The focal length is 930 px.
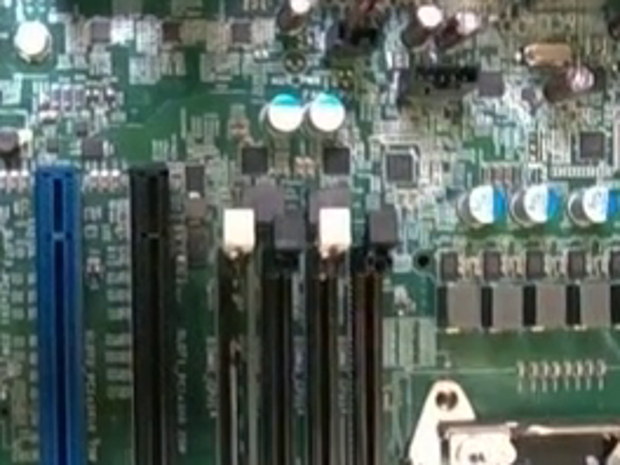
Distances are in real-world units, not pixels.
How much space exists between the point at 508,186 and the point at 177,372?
0.088 metres

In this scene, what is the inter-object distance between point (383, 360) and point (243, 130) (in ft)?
0.203

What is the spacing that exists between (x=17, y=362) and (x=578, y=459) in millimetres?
133

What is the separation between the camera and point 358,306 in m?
0.212

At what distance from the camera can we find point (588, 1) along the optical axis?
22.6cm

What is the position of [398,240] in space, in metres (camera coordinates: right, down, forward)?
(0.018, 0.002, 0.198)

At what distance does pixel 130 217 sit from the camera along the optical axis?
202 millimetres

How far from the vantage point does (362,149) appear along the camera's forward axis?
0.718 ft

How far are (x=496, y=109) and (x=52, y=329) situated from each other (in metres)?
0.114

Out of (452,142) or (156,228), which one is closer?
(156,228)

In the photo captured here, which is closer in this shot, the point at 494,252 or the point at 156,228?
the point at 156,228

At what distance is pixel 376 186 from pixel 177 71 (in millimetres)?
53

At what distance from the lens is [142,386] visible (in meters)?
0.202

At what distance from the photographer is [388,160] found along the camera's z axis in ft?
0.720

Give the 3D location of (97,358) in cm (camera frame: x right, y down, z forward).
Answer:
(-4.8, 2.8, 20.4)

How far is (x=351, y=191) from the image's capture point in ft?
0.714

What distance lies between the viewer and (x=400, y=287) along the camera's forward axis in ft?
0.717

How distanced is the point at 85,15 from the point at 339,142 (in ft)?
0.211

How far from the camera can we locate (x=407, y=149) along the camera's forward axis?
221mm

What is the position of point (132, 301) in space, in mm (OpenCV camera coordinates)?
(-39, 15, 202)
